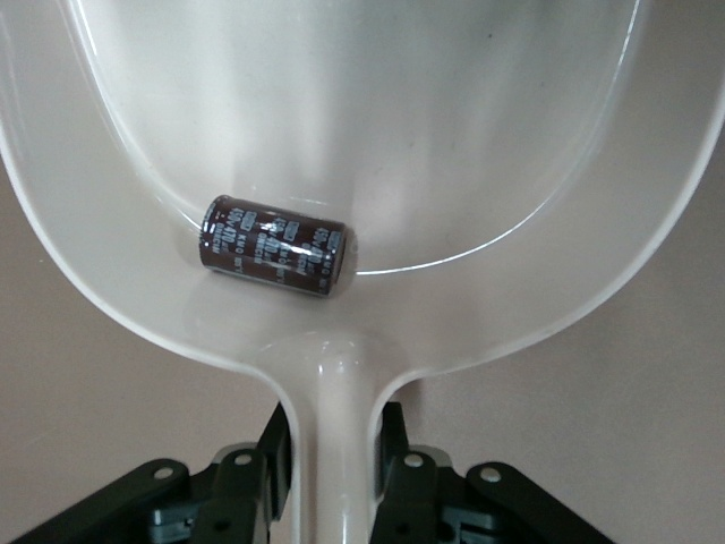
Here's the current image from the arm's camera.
Query: Find the distance between the maroon cylinder at column 273, row 246 and the camera. No need to be exact.
Result: ~0.17 m
Query: what is distance of the spot at column 171, row 354 to the camera
No need to be exact.
Result: ~0.21 m
Query: Looking at this photo, what's the depth of the spot at column 542, row 52? No need to be exact.
Result: ~0.16 m
